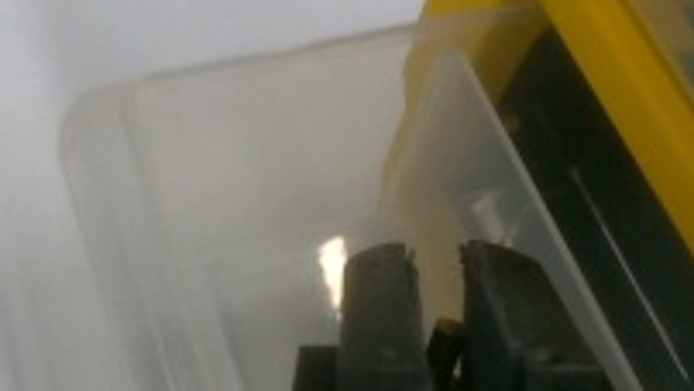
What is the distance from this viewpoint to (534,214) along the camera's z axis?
0.448ft

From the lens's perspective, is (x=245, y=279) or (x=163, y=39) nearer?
(x=245, y=279)

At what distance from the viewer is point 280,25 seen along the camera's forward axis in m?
0.288

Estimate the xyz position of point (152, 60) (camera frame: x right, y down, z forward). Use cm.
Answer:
(-6.8, -4.7, 27.0)

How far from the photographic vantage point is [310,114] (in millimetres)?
165

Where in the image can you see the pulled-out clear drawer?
(207,234)

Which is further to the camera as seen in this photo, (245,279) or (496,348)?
(245,279)

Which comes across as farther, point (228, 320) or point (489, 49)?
point (228, 320)

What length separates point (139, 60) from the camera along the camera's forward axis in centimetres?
26.9

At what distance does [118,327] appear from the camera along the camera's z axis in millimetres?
218

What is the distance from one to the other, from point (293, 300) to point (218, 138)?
81 millimetres

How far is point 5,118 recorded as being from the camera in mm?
248

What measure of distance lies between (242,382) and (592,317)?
0.120m

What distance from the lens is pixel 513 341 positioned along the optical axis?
0.079 metres

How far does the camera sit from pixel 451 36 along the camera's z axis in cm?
15.8

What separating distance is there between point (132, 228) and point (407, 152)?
8.5 centimetres

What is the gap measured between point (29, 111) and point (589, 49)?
18.3 cm

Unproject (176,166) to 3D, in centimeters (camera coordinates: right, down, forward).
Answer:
(-3.4, -0.6, 15.4)
